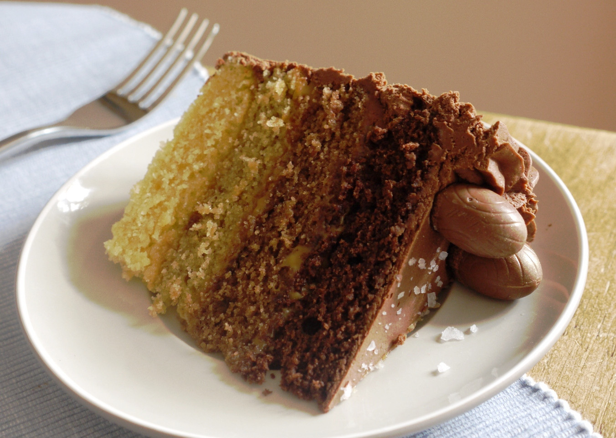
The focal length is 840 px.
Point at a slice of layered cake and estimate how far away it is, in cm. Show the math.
Position in the image: (302, 218)
Endpoints: (155, 295), (502, 126)
Size in the image = √((502 - 155)² + (295 - 126)²) = 386 px
Physical size ≈ 11.5 cm
Distance = focal length · physical size / size in the image = 840 · 11.5 / 386 = 25.0 cm
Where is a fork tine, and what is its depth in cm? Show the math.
Position in the image: (186, 68)
Endpoints: (144, 108), (217, 22)
Size in the image = √((217 - 144)² + (108 - 22)²) = 113 px
Physical size ≈ 4.8 cm
Distance = focal length · physical size / size in the image = 840 · 4.8 / 113 = 35.7 cm
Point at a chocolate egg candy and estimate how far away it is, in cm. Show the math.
Position in the image: (479, 221)
Endpoints: (434, 201), (525, 241)
Size in the image = √((525 - 434)² + (241 - 201)²) = 99 px
Physical size ≈ 2.7 cm
Distance = focal length · physical size / size in the image = 840 · 2.7 / 99 = 22.9 cm
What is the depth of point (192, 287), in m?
0.258
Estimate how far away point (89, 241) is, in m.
0.268
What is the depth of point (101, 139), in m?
0.341
